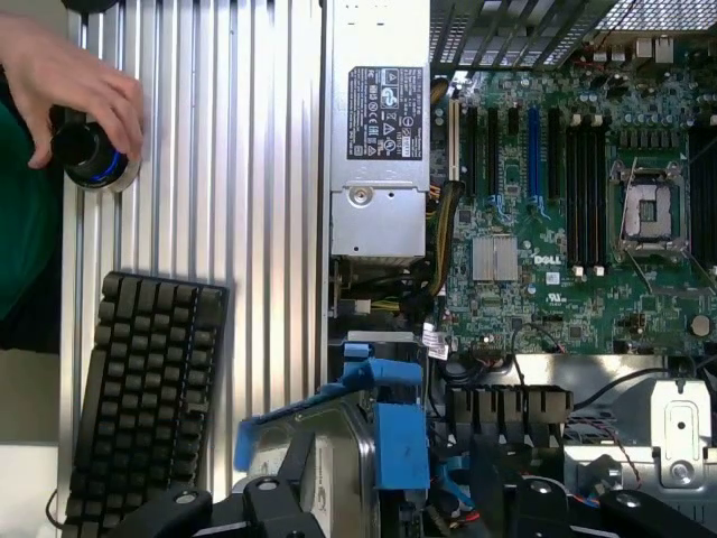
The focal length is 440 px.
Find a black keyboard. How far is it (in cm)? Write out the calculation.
Location: (158, 335)
Endpoints: (83, 402), (206, 423)
Size in pixels = √((206 - 83)² + (423 - 402)²) = 125 px
Real size ≈ 12.0 cm
Distance from the camera = focal length · real size / size in pixels = 440 · 12.0 / 125 = 42.2 cm
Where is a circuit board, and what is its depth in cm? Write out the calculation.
Location: (631, 302)
Endpoints: (577, 352), (580, 68)
Size in pixels = √((580 - 577)² + (352 - 68)²) = 284 px
Real size ≈ 28.2 cm
Distance from the camera = focal length · real size / size in pixels = 440 · 28.2 / 284 = 43.7 cm
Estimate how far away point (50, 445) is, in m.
0.51
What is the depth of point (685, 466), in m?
0.35
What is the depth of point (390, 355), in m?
0.31
